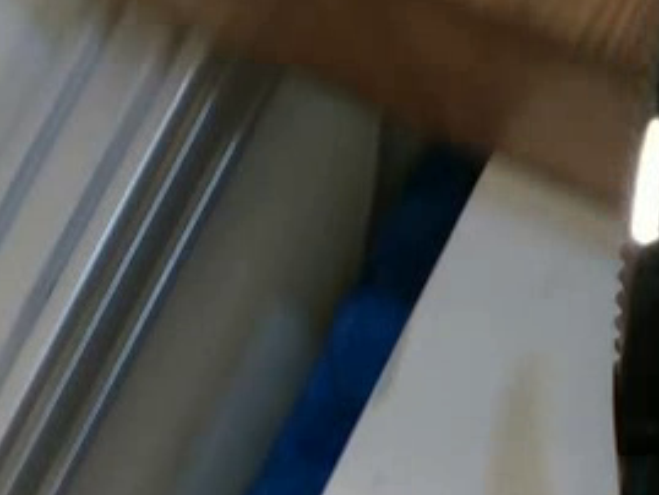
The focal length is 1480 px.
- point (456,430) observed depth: 47.3 centimeters
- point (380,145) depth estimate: 75.0 centimeters
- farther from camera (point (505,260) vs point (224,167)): point (224,167)
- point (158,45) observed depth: 59.6 centimeters
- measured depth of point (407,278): 71.5 centimeters
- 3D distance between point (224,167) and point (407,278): 14.1 centimeters
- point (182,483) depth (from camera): 71.1 centimeters
